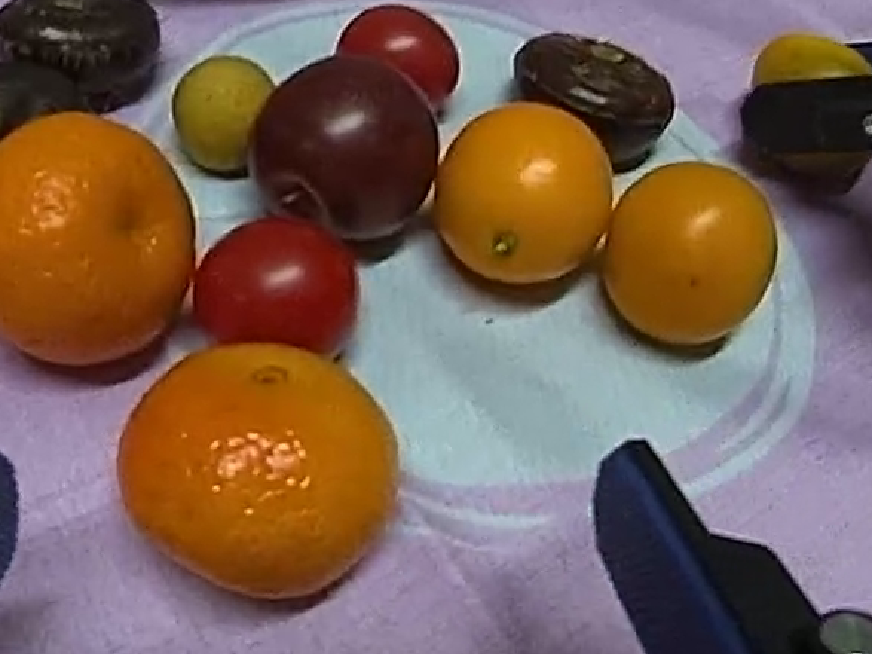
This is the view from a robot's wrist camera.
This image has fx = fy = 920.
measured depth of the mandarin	12.3 cm
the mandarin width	4.0 cm
